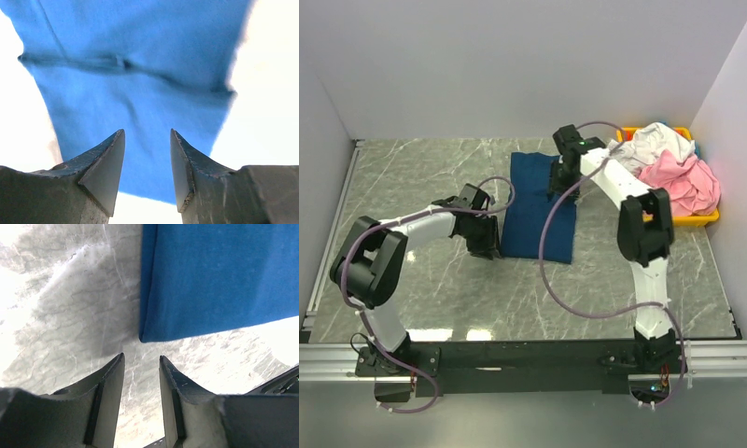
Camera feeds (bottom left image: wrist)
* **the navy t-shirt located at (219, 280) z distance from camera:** 15cm
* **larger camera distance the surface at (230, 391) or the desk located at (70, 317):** the surface at (230, 391)
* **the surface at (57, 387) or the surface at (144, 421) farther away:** the surface at (144, 421)
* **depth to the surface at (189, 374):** 23cm
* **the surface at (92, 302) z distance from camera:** 12cm
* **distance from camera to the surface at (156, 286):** 13cm
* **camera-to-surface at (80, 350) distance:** 14cm
